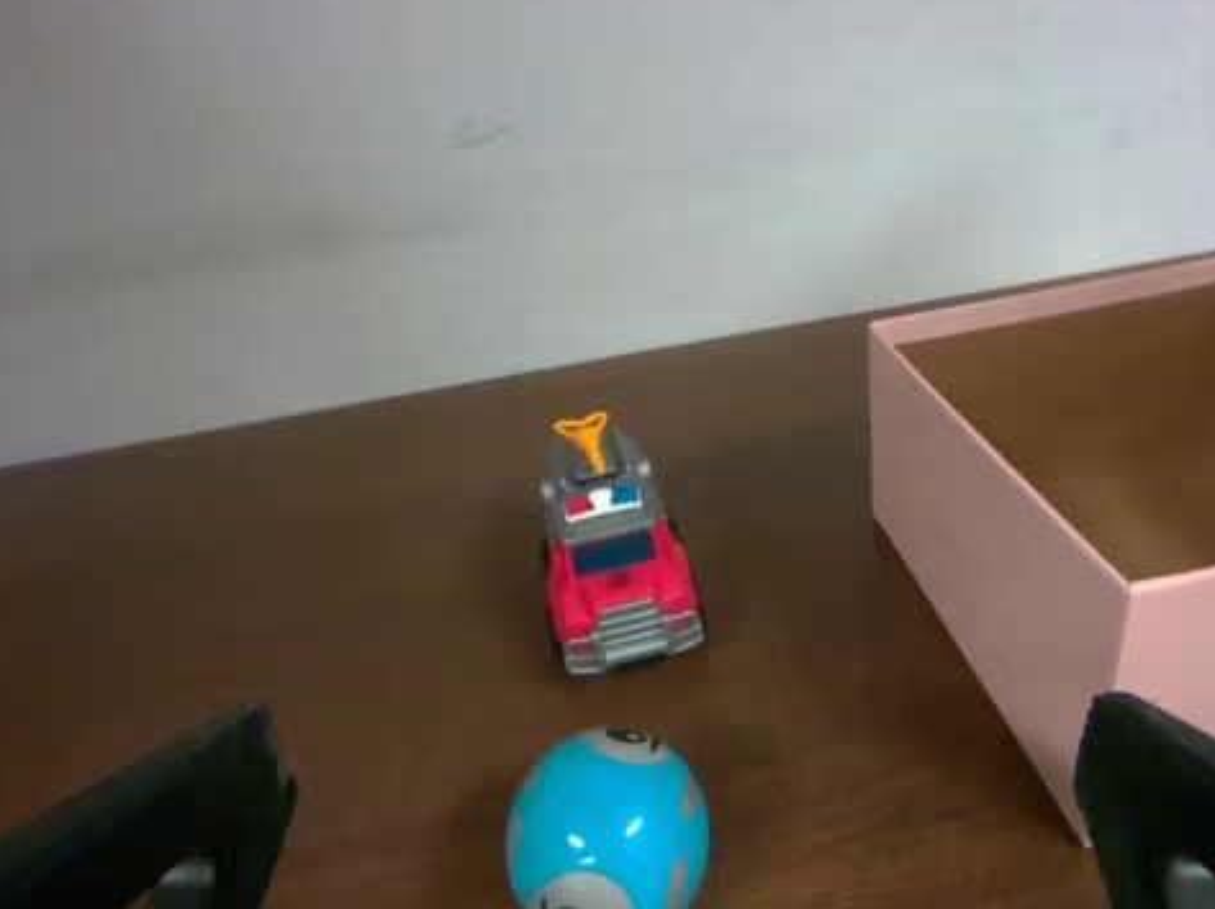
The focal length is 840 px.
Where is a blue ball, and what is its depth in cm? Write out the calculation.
Position in the image: (607, 820)
Edge pixels: (509, 817), (707, 817)
Apparent span = 707 - 509 = 198 px
True span ≈ 5.7 cm
Distance = focal length * true span / apparent span = 840 * 5.7 / 198 = 24.2 cm
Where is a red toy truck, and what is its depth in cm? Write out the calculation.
Position in the image: (617, 573)
Edge pixels: (577, 420), (637, 662)
Apparent span = sqrt((637 - 577)^2 + (662 - 420)^2) = 249 px
True span ≈ 10.9 cm
Distance = focal length * true span / apparent span = 840 * 10.9 / 249 = 36.8 cm
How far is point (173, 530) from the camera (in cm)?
49.8
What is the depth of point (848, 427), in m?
0.50
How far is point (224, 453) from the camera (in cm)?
58.1
